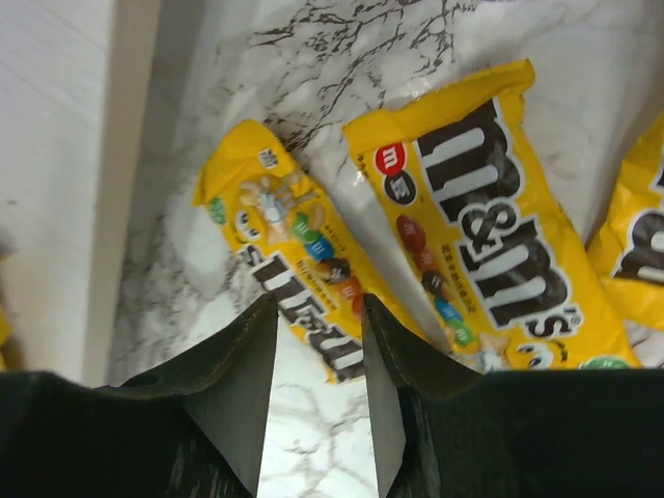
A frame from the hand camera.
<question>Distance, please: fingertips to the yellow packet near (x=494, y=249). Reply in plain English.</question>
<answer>It's 6.3 cm.</answer>
